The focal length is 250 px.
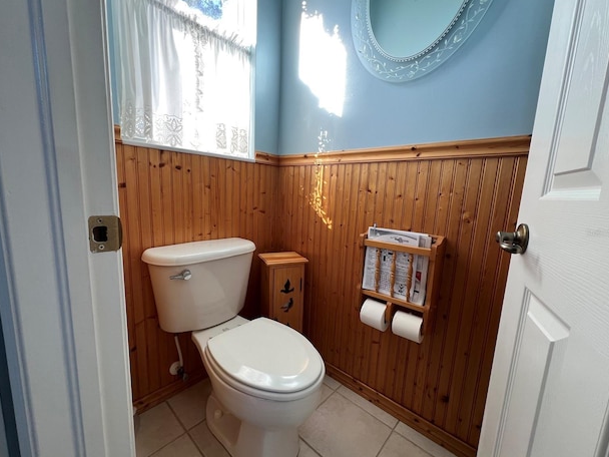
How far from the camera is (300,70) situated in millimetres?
1426

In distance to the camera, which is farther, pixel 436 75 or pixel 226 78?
pixel 226 78

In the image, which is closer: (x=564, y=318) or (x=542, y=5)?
(x=564, y=318)

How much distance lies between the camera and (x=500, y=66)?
34.0 inches

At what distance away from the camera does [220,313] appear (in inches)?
48.0

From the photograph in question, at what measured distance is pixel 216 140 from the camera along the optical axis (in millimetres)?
1286

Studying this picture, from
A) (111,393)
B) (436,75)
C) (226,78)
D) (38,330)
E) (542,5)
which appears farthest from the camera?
(226,78)

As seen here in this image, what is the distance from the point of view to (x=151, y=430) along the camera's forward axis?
113 cm

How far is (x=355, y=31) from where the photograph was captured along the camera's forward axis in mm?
1188

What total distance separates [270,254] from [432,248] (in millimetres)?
896

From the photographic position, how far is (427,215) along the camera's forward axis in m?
1.06

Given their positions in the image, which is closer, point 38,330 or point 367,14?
point 38,330

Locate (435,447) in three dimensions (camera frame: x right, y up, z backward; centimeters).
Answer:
(58, -97, -110)

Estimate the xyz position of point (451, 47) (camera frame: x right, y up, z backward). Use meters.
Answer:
(0.54, 0.67, -0.95)

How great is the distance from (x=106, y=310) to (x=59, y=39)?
0.36 metres

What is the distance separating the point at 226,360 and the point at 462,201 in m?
1.06

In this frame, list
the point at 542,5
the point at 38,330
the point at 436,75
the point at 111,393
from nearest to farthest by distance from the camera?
the point at 38,330
the point at 111,393
the point at 542,5
the point at 436,75

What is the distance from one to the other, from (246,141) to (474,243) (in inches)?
47.1

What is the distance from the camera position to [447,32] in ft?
3.13

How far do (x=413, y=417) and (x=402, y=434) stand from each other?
0.29ft

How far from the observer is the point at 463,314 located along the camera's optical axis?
1017 mm

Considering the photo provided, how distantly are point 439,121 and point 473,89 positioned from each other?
139 millimetres

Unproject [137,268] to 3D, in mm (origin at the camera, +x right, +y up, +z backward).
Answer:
(-740, -178, -1116)
